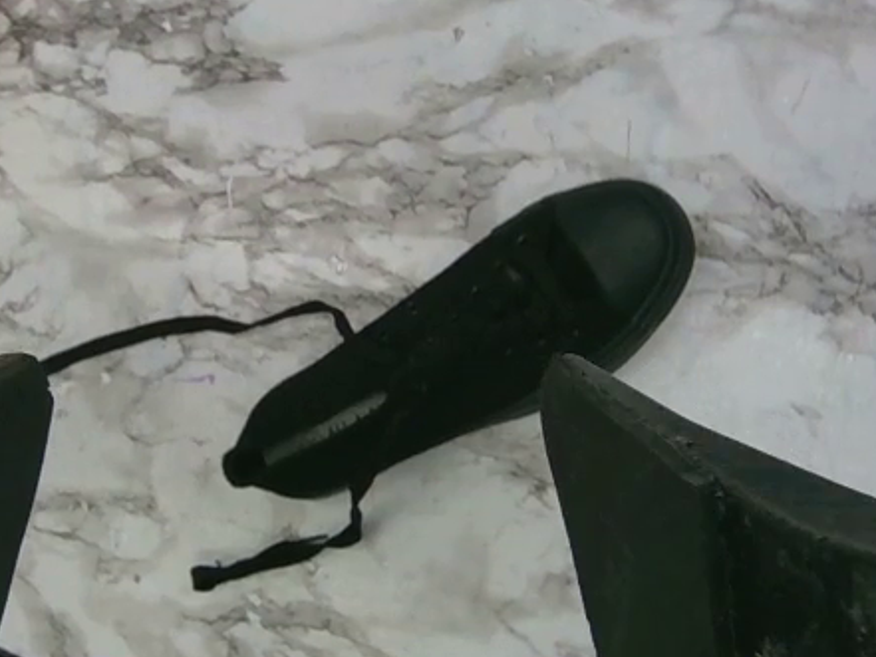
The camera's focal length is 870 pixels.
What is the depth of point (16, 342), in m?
0.55
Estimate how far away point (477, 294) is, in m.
0.42
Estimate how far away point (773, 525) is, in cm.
7.3
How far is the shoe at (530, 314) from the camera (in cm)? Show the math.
Physical size ~ 24.2 cm
Edges: (268, 489), (685, 212)
Apparent size = sqrt((685 - 268)**2 + (489 - 212)**2) = 501 px
Depth = focal length * physical size / apparent size = 870 * 24.2 / 501 = 42.0 cm
